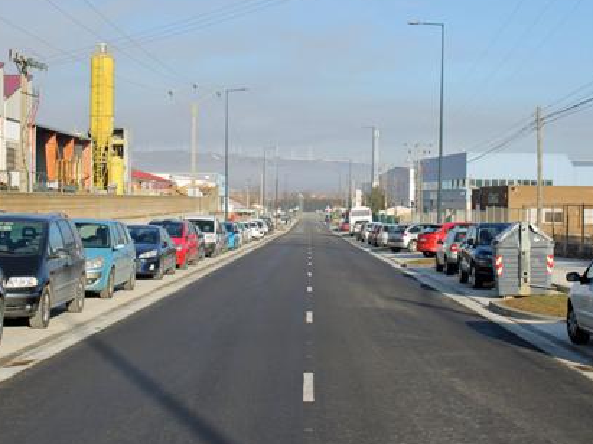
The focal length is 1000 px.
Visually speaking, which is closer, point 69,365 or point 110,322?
point 69,365

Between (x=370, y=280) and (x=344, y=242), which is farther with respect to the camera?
(x=344, y=242)

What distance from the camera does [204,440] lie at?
27.7 ft

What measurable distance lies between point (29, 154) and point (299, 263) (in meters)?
28.6

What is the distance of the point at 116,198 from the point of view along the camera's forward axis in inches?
2280

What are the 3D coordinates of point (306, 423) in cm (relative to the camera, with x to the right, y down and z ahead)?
(9, 184, 915)

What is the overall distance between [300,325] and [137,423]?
850cm

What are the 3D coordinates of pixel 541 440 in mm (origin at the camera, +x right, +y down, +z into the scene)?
(2107, 1877, 8573)

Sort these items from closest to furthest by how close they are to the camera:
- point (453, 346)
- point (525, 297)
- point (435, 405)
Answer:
point (435, 405) < point (453, 346) < point (525, 297)

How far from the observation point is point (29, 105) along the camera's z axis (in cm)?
6012

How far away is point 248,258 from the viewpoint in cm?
4538

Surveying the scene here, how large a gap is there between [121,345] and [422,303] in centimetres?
974

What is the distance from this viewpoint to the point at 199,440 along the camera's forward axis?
8438 millimetres

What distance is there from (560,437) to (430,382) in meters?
2.92

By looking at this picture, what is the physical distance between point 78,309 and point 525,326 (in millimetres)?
8382

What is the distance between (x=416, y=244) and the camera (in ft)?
176

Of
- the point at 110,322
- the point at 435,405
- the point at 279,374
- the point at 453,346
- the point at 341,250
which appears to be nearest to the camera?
the point at 435,405

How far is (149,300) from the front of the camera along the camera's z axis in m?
22.8

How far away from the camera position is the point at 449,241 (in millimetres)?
33704

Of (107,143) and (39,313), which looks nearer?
(39,313)

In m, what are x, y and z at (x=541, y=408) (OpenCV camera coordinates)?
(2.47, 1.88, 10.04)

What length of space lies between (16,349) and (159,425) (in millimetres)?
5409

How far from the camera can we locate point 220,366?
1259cm
